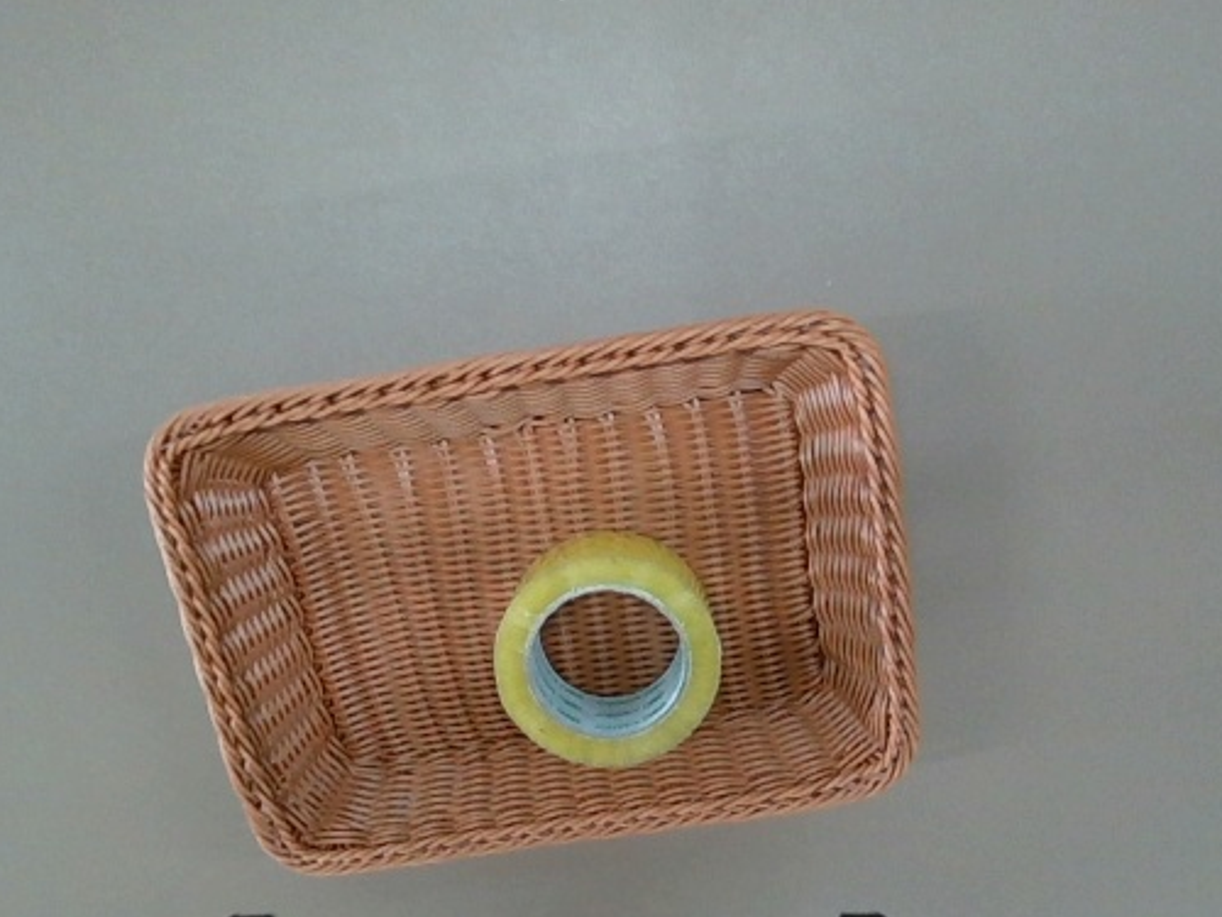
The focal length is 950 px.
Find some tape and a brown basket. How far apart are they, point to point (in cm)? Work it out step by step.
Tape: pixel (582, 727), depth ≈ 48.4 cm
Brown basket: pixel (355, 529), depth ≈ 49.9 cm
Gap in the image plane ≈ 15.8 cm
Depth gap = 49.9 - 48.4 = 1.5 cm
Total distance = sqrt(gap in the image plane^2 + depth gap^2) = sqrt(15.8^2 + 1.5^2) = 15.9 cm
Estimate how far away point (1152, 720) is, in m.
0.533
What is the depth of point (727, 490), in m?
0.495
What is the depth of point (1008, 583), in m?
0.511
